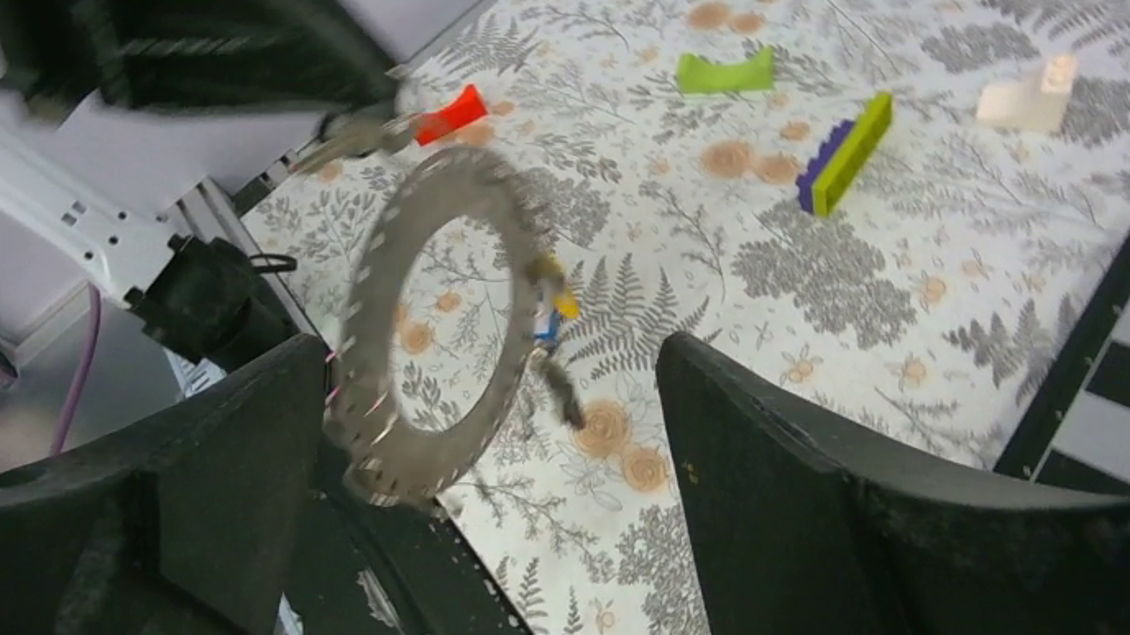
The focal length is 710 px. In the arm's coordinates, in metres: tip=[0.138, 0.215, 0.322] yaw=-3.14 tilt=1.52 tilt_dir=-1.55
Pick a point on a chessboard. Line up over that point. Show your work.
Chessboard: pixel (1099, 433)
Going straight down, the gripper lands at: (729, 618)
Offset right in the image ≈ 0.196 m
Offset up in the image ≈ 0.066 m
Image right, in the arm's axes = (cos(yaw), sin(yaw)) = (cos(-3.14), sin(-3.14)) = (-1.000, -0.002)
Image up, in the arm's axes = (-sin(yaw), cos(yaw)) = (0.002, -1.000)
Move = offset right × image right + offset up × image up = 0.196 × (-1.000, -0.002) + 0.066 × (0.002, -1.000) = (-0.196, -0.066) m
Goal = tip + move = (0.138, 0.215) + (-0.196, -0.066) = (-0.058, 0.149) m
Distance to move = √((-0.196)² + (-0.066)²) = 0.207 m
Lined up already (within 0.02 m)? 0.207 ≥ 0.02, so no
